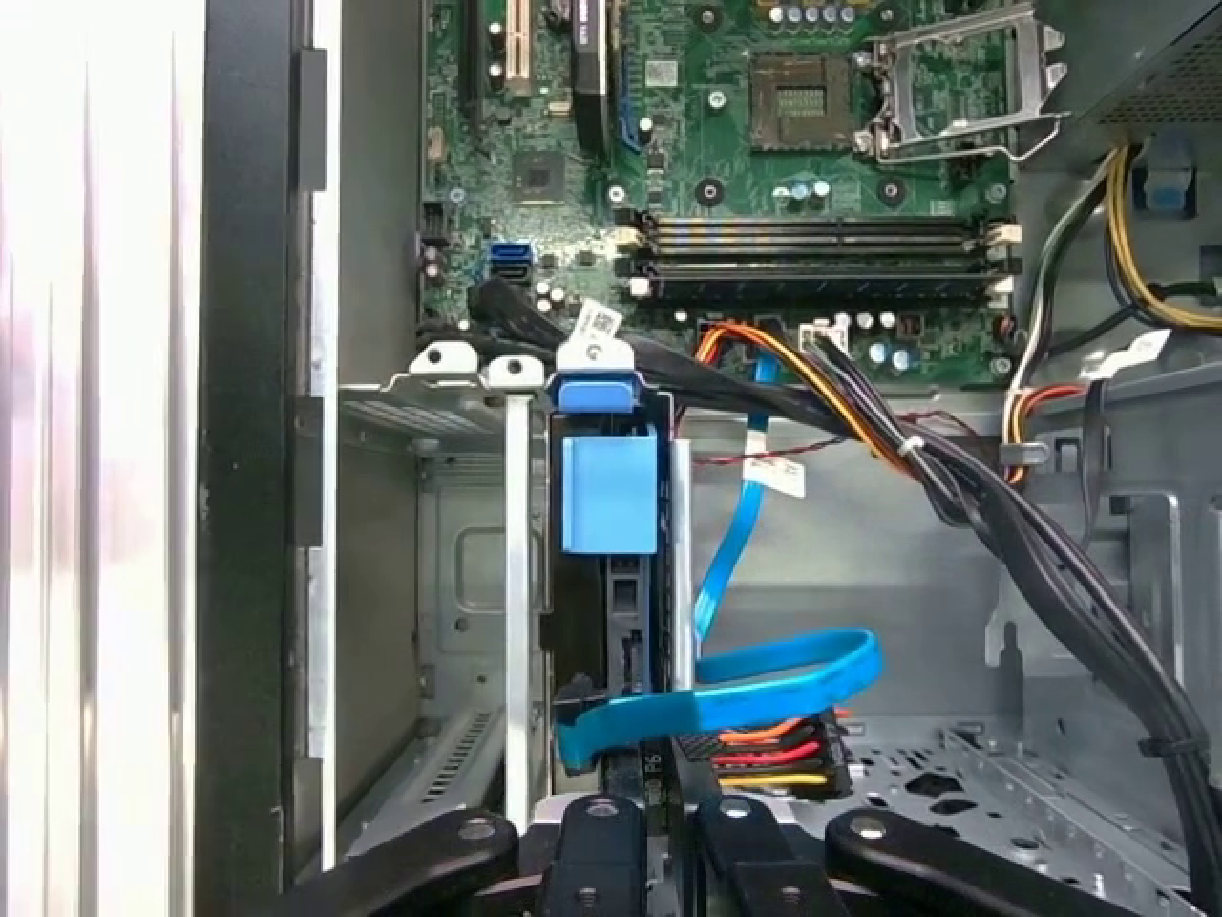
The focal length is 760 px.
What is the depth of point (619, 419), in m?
0.177
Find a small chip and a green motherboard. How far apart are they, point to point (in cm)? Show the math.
Small chip: at (537, 170), depth ≈ 31.5 cm
Green motherboard: at (739, 100), depth ≈ 31.5 cm
Gap in the image plane ≈ 9.0 cm
Depth gap = 31.5 − 31.5 = 0.0 cm
Straight-line distance = √(gap in the image plane² + depth gap²) = √(9.0² + 0.0²) = 9.0 cm
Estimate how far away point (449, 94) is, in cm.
31.6
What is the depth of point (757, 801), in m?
0.117
